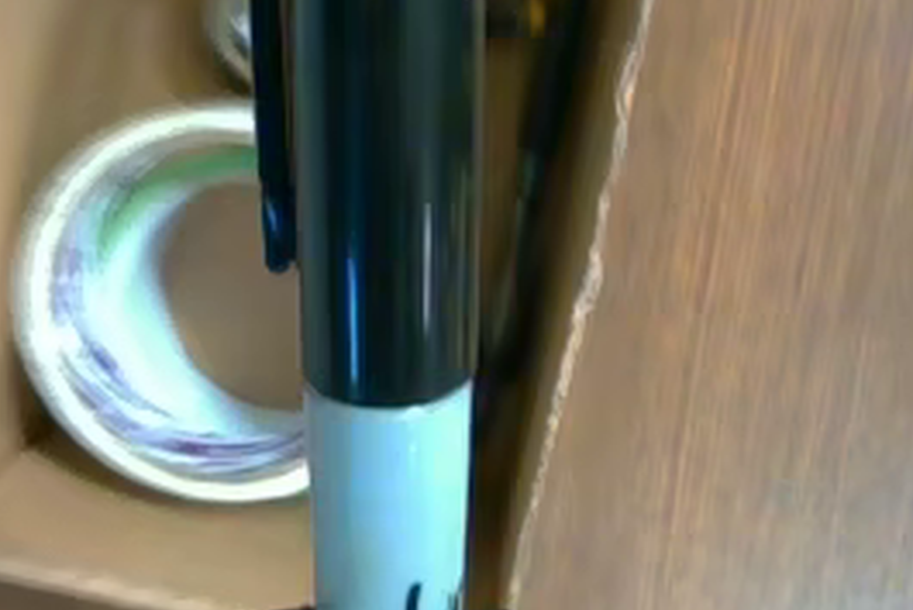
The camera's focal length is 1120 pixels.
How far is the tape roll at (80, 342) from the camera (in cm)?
25.6
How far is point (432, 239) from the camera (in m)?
0.076
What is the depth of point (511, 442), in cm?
30.5
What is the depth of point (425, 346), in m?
0.077
